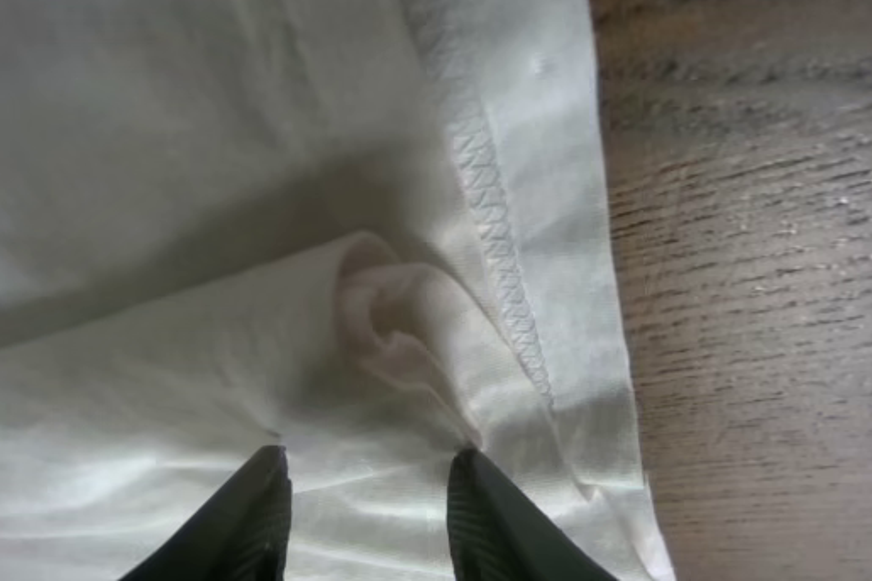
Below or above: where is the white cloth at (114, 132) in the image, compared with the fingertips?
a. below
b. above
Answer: b
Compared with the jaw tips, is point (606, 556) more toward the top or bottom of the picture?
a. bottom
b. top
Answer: a
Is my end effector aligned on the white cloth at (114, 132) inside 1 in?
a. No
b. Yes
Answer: a
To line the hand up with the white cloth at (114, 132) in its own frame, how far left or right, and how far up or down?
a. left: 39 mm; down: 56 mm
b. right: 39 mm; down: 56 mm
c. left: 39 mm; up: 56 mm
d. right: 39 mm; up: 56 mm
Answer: c
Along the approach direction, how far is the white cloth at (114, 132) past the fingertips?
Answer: 14 mm
